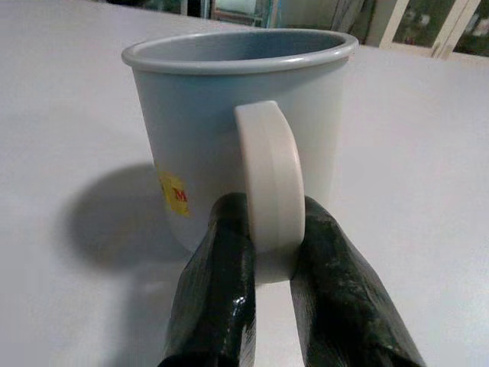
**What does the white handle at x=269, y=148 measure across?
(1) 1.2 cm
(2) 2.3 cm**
1

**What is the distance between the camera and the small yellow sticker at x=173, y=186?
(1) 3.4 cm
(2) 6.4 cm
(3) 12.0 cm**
3

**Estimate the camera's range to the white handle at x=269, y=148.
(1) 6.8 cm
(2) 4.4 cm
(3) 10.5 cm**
1

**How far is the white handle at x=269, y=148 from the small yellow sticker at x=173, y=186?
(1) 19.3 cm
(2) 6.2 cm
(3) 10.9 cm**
2

